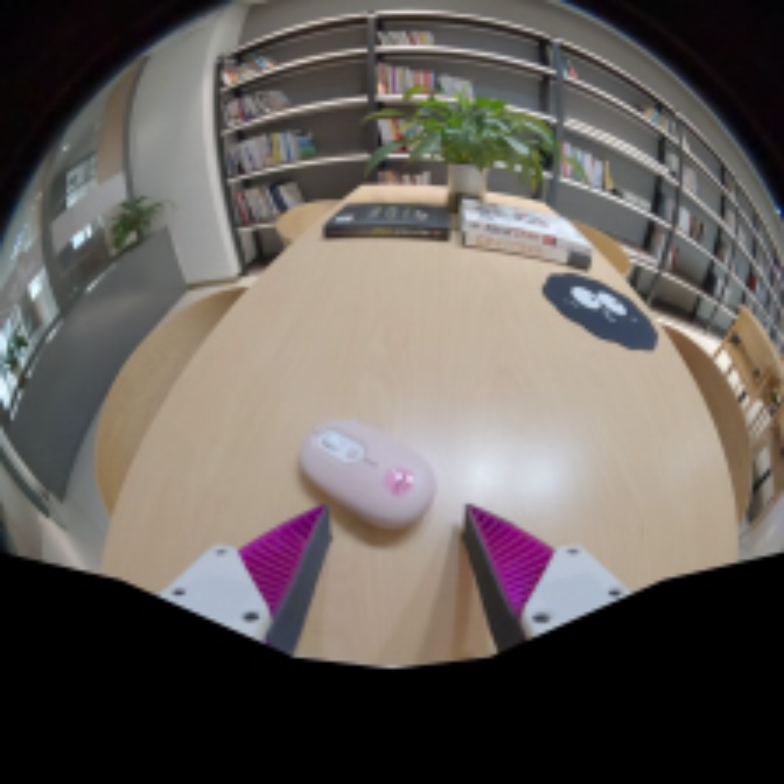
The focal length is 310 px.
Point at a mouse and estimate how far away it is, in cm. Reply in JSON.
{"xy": [383, 481], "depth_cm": 18.5}
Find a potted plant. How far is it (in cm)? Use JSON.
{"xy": [523, 148], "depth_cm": 41.9}
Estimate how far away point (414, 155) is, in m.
0.499
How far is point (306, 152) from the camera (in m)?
1.563
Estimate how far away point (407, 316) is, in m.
0.356
